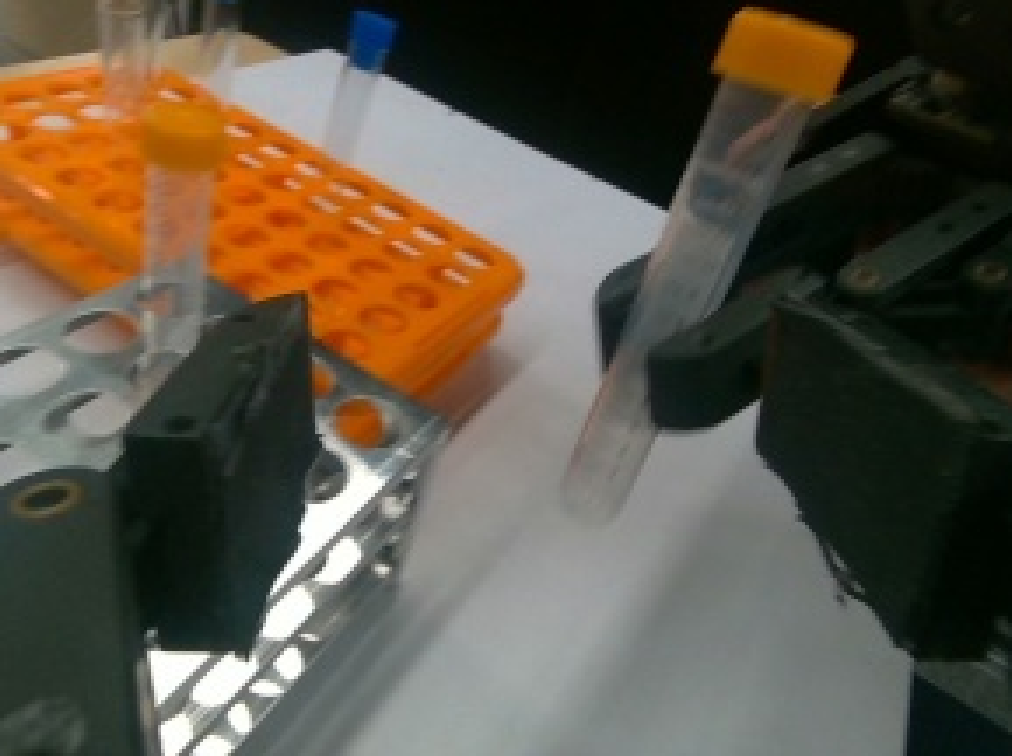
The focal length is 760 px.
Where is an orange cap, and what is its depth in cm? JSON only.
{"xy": [786, 54], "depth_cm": 13.1}
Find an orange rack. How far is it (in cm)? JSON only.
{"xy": [407, 281], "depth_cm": 29.7}
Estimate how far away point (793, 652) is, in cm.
26.3
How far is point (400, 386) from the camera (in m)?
0.262
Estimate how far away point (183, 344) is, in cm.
20.4
